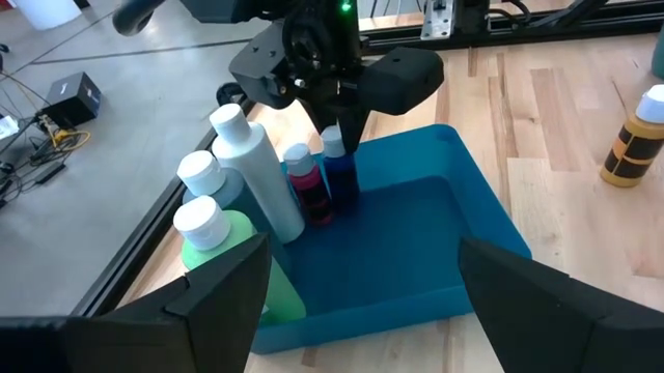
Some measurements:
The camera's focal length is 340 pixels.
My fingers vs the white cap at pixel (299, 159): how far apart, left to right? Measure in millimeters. left 44 mm
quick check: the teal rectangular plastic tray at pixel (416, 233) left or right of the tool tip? right
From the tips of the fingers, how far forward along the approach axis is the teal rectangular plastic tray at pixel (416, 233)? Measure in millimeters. 219 mm
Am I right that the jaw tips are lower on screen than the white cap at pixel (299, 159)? yes
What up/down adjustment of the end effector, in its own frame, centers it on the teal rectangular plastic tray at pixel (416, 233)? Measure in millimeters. down 108 mm
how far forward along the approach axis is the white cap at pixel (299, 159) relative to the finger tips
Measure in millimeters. 211 mm
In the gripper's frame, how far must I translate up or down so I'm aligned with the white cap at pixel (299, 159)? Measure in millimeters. down 26 mm
